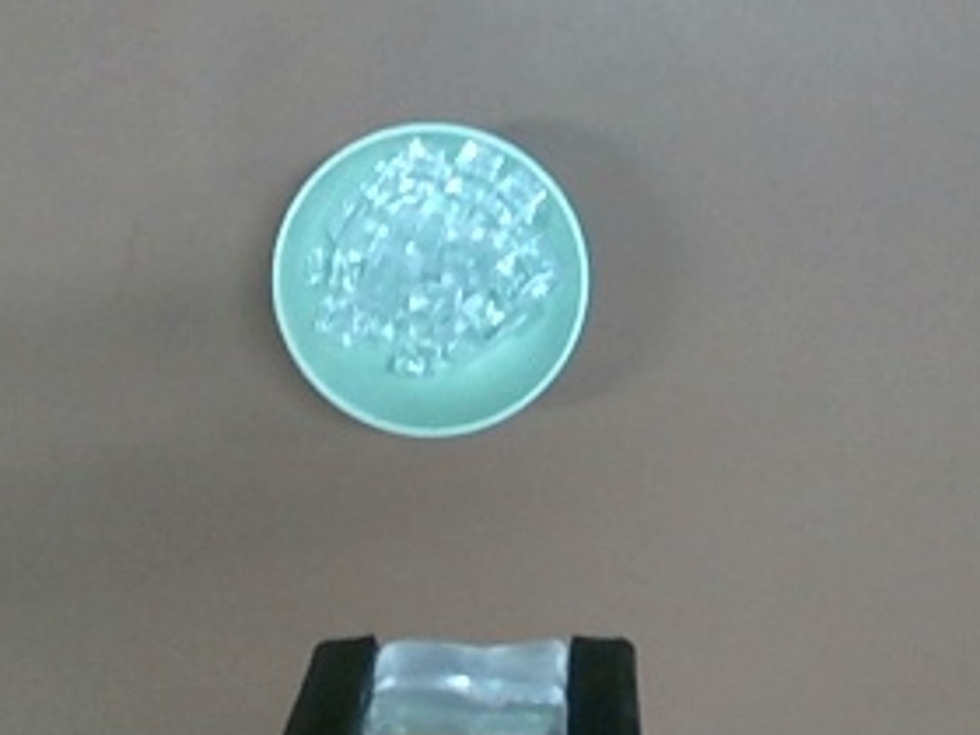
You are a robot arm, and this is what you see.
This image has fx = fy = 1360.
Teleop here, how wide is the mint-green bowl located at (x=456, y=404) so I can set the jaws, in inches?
I'd say 5.3 inches.
